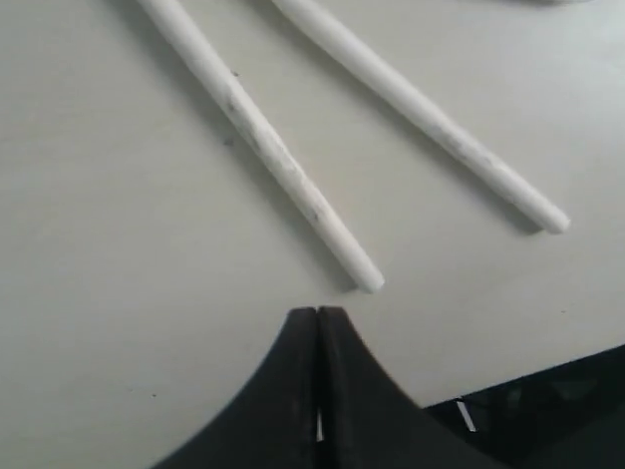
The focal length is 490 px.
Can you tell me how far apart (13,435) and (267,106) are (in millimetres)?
201

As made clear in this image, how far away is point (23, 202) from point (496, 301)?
0.847ft

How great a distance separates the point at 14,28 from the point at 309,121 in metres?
0.128

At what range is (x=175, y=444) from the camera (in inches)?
10.67

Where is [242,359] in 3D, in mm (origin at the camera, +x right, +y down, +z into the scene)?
(-37, 67, 267)

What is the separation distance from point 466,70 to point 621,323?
0.687 ft

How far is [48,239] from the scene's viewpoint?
0.728ft

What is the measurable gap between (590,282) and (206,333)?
0.240m

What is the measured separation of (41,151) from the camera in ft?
0.690

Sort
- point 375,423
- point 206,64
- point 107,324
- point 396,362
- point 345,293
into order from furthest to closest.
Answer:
point 396,362, point 345,293, point 107,324, point 206,64, point 375,423

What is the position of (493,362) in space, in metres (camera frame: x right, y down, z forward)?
(0.114, 0.080, 0.315)

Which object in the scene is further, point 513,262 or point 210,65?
point 513,262

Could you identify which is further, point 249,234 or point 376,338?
point 376,338

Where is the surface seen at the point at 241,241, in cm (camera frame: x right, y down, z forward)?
(-3.6, 0.4, 24.7)

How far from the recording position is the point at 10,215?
21.5 centimetres

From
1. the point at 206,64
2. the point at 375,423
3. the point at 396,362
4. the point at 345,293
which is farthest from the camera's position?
the point at 396,362

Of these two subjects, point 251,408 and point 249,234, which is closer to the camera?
point 251,408

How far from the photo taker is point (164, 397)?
26.1 centimetres

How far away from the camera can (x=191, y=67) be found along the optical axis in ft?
0.711

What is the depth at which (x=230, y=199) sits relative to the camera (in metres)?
0.239

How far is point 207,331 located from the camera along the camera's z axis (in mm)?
256

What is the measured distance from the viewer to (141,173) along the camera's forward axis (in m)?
0.224
